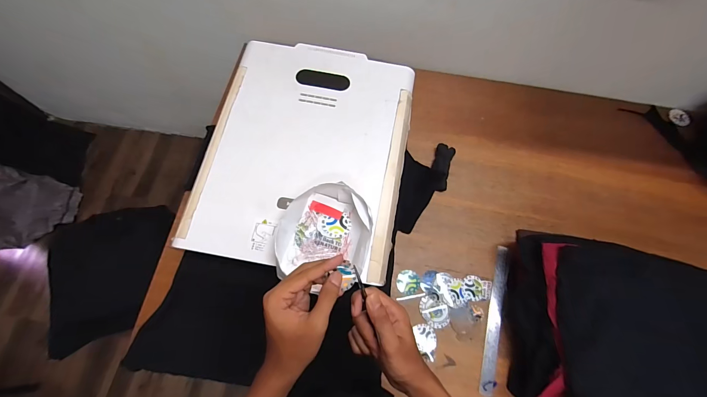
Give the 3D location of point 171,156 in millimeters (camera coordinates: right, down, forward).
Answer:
(-1022, -238, 1741)

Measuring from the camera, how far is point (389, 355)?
362 millimetres

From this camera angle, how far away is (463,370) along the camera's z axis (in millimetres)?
668

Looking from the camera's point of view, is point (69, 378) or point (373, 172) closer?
point (373, 172)

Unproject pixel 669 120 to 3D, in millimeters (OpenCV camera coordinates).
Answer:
(920, -228, 903)

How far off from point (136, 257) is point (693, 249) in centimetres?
165.0

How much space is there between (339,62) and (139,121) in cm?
160.1

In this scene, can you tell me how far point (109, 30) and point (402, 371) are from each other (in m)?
2.08

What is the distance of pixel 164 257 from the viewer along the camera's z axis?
27.68 inches

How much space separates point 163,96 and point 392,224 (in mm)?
1746

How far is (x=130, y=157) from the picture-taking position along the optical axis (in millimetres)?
1695

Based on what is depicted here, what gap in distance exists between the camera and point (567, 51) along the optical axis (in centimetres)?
93.4

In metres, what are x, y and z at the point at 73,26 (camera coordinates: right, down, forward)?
(-1.383, -0.848, 1.531)

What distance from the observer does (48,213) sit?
1514 mm

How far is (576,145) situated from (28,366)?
2289mm

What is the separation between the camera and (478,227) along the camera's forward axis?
0.77 m

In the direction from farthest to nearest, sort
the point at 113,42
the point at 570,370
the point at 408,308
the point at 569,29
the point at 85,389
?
the point at 113,42, the point at 85,389, the point at 569,29, the point at 408,308, the point at 570,370

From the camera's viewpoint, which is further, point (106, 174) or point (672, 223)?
point (106, 174)

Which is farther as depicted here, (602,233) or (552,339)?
(602,233)

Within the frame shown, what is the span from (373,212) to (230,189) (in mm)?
287

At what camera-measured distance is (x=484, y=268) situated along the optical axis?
2.409 feet

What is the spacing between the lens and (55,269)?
93.0 centimetres

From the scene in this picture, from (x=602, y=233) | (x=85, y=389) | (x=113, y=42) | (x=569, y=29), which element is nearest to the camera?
(x=602, y=233)
